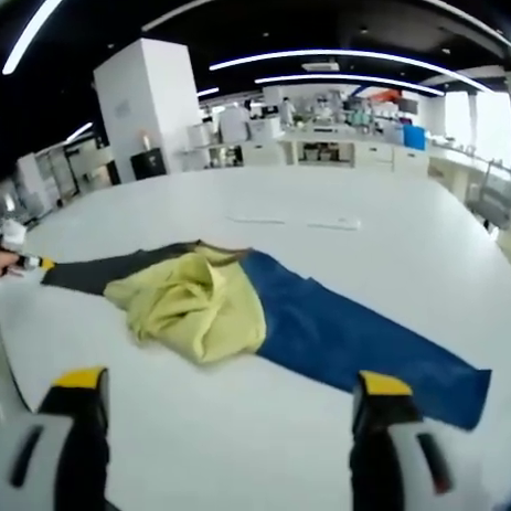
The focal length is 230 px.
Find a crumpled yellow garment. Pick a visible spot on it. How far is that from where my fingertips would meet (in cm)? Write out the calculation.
Where the fingertips would meet: pixel (247, 360), depth ≈ 12.8 cm
Crumpled yellow garment: pixel (192, 301), depth ≈ 30.5 cm
Ahead = object depth - fingertip depth = 30.5 - 12.8 = 17.7 cm
Right of the fingertips ≈ -5.8 cm
Down from the fingertips ≈ -0.7 cm
Distance = √(ahead² + right² + down²) = √(17.7² + (-5.8)² + (-0.7)²) = 18.6 cm
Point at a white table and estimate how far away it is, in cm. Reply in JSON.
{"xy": [328, 197], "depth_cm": 60.8}
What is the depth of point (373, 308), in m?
0.270
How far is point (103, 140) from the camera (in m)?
2.685
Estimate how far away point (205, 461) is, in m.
0.160
